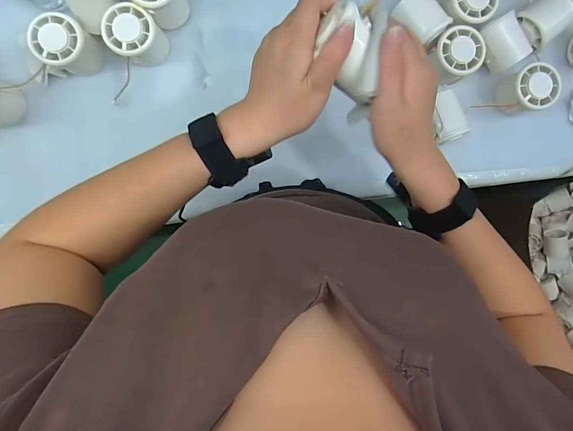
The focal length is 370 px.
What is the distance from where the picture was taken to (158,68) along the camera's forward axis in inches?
18.73

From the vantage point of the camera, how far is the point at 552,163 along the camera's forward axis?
0.46 metres

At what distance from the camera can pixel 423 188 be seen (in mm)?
279

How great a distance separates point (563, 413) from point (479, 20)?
0.41m

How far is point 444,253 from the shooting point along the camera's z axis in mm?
235

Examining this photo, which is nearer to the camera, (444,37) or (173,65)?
(444,37)

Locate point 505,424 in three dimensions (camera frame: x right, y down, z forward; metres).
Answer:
(0.098, 0.093, 0.159)

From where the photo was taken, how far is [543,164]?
0.45 metres

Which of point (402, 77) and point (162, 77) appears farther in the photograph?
point (162, 77)

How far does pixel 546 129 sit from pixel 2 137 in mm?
688

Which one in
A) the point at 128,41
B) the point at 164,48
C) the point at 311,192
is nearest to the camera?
the point at 311,192

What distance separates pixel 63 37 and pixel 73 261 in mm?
289

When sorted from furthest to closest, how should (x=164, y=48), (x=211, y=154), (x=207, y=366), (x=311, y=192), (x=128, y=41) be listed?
(x=164, y=48), (x=128, y=41), (x=311, y=192), (x=211, y=154), (x=207, y=366)

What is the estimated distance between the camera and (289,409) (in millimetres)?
154

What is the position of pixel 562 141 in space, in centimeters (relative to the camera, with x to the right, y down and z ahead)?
(37.3, -10.0, 45.4)

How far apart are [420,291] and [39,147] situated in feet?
1.62

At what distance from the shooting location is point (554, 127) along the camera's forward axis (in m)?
0.45

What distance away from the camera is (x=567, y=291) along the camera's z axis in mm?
880

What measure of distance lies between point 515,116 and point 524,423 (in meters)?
0.42

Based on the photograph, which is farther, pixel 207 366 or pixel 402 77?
pixel 402 77

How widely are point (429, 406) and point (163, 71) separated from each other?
467mm

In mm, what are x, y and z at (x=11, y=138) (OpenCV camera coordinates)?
(-332, -96, 493)

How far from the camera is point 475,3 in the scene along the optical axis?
0.39 metres
